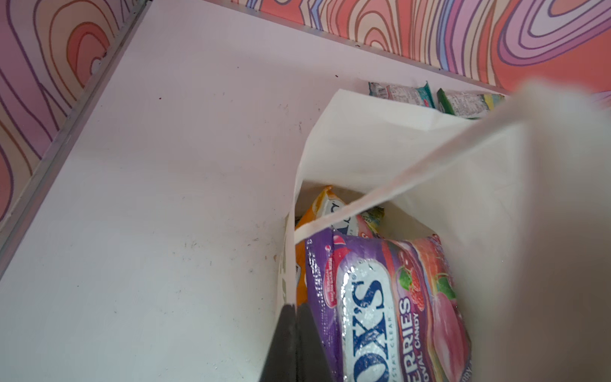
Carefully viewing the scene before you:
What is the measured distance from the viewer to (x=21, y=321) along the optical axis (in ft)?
0.863

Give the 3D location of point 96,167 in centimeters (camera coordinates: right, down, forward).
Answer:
(-28.5, -2.9, 32.6)

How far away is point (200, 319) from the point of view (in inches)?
12.00

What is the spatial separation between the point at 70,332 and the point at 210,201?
19.9 cm

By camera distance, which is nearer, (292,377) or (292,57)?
(292,377)

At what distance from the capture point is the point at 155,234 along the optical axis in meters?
0.319

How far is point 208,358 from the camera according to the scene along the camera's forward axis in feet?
0.971

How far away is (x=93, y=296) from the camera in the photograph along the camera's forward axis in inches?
11.23

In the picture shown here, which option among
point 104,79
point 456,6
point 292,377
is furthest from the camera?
point 456,6

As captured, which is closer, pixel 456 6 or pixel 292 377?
pixel 292 377

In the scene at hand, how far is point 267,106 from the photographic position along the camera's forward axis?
41.9 centimetres

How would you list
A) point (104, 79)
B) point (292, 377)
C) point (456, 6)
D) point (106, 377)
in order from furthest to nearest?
1. point (456, 6)
2. point (104, 79)
3. point (106, 377)
4. point (292, 377)

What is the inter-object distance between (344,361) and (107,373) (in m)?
0.282

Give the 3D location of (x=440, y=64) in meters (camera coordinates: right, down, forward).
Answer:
(0.295, -0.264, 0.569)

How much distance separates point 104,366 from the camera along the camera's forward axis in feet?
0.888

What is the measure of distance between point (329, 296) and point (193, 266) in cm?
23.4

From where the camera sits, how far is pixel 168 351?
288 millimetres

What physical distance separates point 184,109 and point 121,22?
0.799 ft

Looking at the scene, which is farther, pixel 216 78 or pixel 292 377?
pixel 216 78

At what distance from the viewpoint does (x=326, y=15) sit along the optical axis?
499 millimetres

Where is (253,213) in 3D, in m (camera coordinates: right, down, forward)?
(-0.075, 0.029, 0.359)

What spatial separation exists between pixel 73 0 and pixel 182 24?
0.496 ft

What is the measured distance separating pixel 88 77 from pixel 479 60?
0.759m
